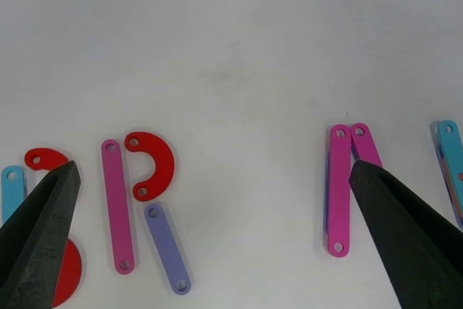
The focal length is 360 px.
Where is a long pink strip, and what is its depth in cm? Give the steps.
Position in the image: (339, 157)
Edges: (337, 256), (340, 125)
Size in the image = sqrt((340 - 337)^2 + (256 - 125)^2) = 131 px
True size ≈ 13.0 cm
Depth = focal length * true size / size in the image = 360 * 13.0 / 131 = 35.7 cm
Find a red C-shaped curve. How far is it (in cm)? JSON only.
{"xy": [145, 143], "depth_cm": 35.7}
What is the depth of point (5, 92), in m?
0.37
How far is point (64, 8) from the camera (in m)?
0.39
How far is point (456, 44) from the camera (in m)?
0.40
